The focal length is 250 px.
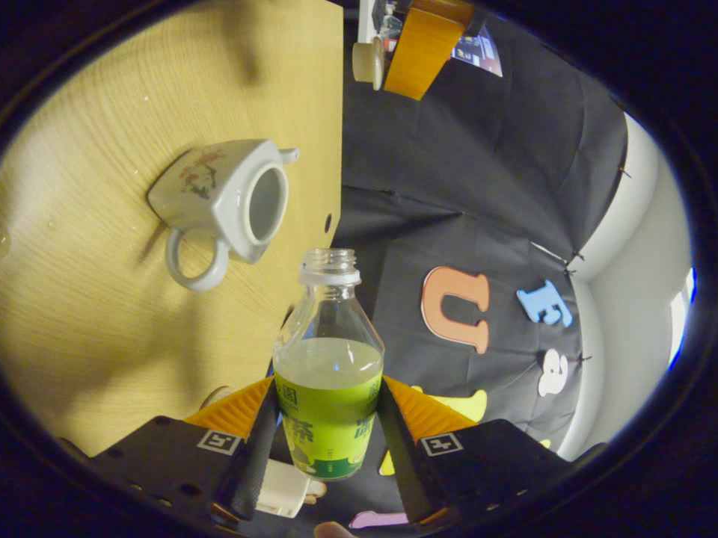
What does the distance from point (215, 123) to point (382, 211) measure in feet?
2.349

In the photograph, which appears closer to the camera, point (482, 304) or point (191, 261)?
point (191, 261)

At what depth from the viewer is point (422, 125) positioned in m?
0.774

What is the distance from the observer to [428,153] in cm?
76.6

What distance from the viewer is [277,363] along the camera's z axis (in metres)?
0.105

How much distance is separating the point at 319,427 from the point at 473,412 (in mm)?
655

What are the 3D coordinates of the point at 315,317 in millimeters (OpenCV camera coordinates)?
(-20, 26, 110)

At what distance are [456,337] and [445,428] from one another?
63.3 cm

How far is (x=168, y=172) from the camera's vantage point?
0.135m

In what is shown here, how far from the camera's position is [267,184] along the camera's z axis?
17.3 cm

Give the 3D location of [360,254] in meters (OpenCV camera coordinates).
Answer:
(0.006, -0.051, 0.731)

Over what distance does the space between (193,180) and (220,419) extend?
16.4cm

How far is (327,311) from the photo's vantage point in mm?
110

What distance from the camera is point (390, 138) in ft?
2.484

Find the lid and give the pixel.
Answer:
[366, 61]

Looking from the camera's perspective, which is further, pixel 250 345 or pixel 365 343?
pixel 250 345

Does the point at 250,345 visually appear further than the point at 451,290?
No

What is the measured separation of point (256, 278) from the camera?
0.344 m

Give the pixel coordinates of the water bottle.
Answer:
(328, 373)
